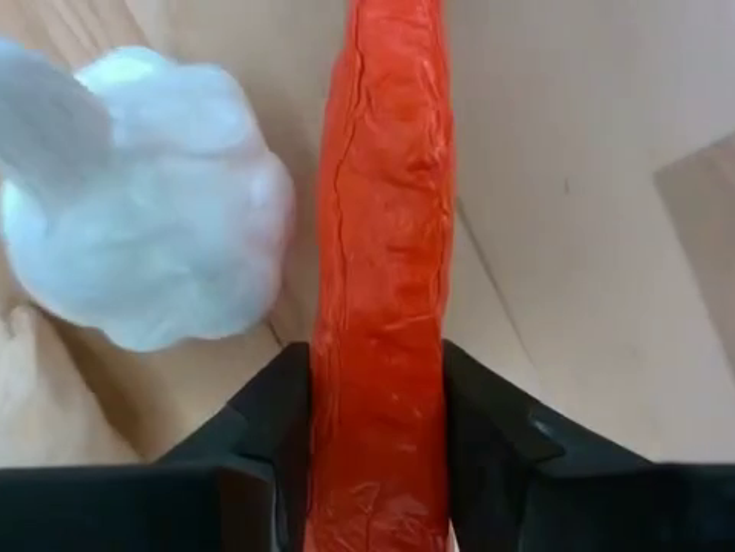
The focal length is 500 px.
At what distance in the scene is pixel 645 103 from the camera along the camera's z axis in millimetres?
118

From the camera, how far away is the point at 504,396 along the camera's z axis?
0.079 m

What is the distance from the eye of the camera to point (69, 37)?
4.26 inches

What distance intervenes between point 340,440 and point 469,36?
91 millimetres

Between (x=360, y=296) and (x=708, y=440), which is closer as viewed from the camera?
(x=360, y=296)

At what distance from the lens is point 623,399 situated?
135 millimetres

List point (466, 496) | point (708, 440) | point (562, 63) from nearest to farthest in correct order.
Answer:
1. point (466, 496)
2. point (562, 63)
3. point (708, 440)

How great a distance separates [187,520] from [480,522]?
52mm

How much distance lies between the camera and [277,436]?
0.210 feet

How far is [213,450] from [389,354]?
0.109 feet

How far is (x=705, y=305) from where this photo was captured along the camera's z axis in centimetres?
13.0

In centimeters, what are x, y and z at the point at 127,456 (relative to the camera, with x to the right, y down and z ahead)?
(-6.1, 4.6, 12.0)

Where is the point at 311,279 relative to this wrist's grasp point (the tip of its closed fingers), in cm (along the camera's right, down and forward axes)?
(-1.4, -1.9, 1.4)

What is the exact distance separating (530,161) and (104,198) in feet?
0.304

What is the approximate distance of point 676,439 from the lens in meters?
0.138

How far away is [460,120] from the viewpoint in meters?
0.117

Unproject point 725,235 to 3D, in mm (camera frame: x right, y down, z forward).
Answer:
(85, -10, 126)

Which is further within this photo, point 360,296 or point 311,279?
point 311,279

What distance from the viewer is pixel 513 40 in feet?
0.373

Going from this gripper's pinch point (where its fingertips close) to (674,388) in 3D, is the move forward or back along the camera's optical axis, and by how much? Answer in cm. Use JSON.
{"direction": "forward", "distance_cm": 2.5}

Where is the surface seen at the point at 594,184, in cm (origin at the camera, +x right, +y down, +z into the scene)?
(5.3, -2.1, 12.2)

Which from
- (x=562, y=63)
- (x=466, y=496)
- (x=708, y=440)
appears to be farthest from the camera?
(x=708, y=440)

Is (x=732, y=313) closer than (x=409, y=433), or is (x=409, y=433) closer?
(x=409, y=433)

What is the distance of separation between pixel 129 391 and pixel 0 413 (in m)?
0.030

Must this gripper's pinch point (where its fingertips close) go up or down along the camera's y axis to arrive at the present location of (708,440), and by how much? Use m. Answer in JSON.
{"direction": "down", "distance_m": 0.024}

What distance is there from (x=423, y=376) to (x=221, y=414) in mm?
33

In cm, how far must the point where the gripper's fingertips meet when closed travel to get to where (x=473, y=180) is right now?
5.0
